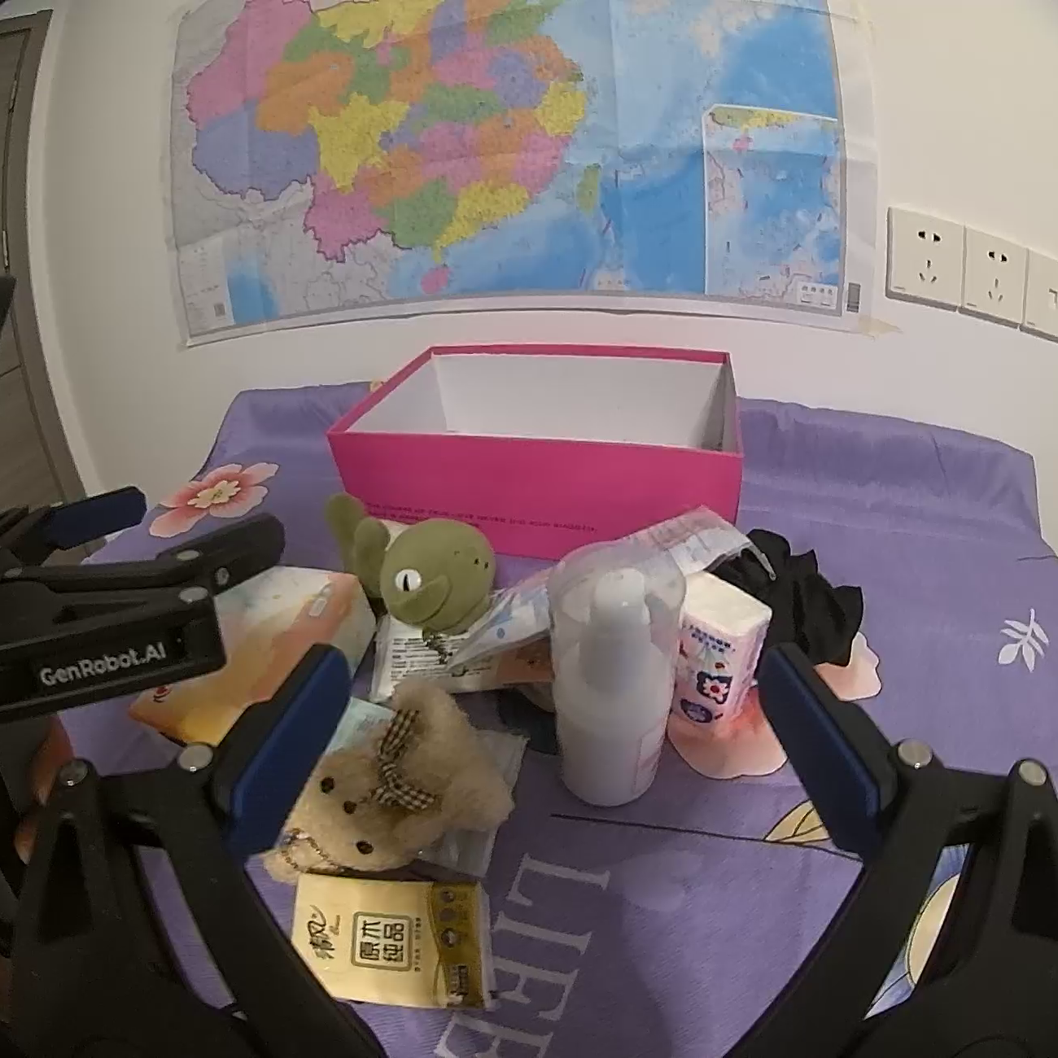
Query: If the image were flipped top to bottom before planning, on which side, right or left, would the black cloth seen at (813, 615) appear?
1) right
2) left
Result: 1
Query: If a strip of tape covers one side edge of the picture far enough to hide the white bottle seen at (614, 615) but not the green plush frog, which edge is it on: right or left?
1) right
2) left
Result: 1
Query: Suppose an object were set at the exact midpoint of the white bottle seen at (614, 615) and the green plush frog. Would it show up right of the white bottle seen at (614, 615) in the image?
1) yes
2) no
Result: 2
